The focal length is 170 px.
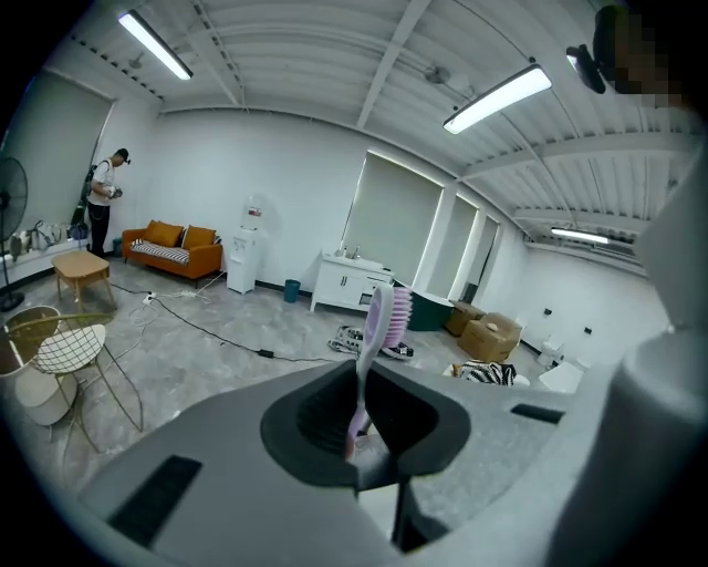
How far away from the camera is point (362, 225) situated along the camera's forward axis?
2.506 meters

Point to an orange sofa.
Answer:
(170, 249)

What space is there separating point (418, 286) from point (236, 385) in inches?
116.18

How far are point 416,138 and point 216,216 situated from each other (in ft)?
10.436

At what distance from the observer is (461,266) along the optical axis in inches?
123.16

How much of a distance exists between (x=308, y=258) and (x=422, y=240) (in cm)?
196.7

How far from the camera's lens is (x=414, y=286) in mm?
3027

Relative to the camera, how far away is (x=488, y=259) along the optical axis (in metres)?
3.257

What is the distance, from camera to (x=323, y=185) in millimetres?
2193

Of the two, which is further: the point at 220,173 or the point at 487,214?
the point at 487,214

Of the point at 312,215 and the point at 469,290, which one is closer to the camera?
the point at 312,215

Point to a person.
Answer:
(104, 210)

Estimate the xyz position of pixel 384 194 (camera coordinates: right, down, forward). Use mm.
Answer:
(446, -1354, 2437)

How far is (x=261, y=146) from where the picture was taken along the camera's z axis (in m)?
1.830

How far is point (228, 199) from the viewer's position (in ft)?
6.355

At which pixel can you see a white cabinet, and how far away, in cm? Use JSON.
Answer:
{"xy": [352, 281], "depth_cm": 213.5}

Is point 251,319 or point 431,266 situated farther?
point 431,266

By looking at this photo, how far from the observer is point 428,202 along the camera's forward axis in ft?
8.621

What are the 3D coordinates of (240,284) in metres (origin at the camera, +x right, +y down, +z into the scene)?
(-1.515, 0.050, 1.936)

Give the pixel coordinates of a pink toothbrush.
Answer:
[374,331]

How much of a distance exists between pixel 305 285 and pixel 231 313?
3.832 feet
